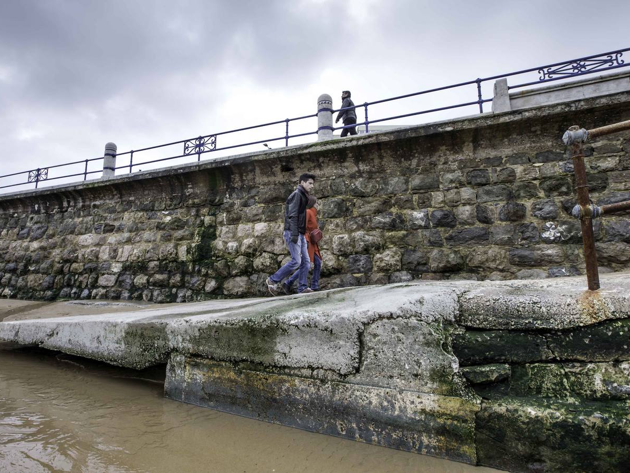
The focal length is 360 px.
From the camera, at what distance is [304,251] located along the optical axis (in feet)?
15.2

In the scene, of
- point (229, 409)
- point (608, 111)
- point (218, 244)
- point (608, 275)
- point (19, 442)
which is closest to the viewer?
point (19, 442)

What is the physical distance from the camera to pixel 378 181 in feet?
18.3

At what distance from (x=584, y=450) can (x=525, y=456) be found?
211mm

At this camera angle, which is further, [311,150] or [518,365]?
[311,150]

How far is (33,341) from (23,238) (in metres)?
7.35

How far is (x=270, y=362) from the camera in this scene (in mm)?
2037

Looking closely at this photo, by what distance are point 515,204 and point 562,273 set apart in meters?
1.02

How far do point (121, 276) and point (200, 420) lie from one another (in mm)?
5804

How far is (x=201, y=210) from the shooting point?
6.62m

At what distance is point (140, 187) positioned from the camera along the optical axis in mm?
7235

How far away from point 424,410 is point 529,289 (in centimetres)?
81

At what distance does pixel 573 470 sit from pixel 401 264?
3712mm

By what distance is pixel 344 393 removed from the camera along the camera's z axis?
1840mm

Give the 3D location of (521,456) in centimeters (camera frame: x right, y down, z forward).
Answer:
(85, 91, 153)

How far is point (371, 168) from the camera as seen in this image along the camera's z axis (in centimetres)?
566

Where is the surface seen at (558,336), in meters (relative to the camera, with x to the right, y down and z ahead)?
(1.07, 0.44, 1.63)

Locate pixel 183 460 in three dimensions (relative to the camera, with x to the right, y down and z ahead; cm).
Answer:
(-58, 98, 156)

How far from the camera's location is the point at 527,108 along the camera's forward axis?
4857mm

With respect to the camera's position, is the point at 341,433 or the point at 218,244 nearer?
the point at 341,433

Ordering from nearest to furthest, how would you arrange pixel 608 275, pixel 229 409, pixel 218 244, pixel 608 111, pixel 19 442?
pixel 19 442
pixel 229 409
pixel 608 275
pixel 608 111
pixel 218 244

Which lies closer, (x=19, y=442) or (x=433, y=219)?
(x=19, y=442)

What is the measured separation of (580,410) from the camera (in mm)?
1508
